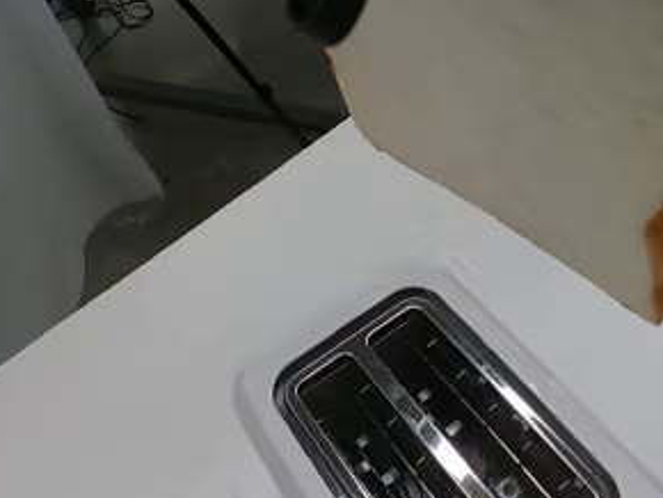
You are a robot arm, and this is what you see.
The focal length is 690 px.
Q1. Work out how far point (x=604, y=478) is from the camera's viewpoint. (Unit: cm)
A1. 32.7 cm

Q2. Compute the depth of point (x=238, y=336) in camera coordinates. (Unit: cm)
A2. 67.9 cm

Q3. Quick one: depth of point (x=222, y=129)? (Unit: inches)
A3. 79.7 in

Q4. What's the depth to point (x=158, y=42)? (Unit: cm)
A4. 227.4 cm

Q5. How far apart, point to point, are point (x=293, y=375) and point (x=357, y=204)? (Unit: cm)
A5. 38.6 cm

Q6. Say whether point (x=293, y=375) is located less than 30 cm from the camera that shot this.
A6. nope

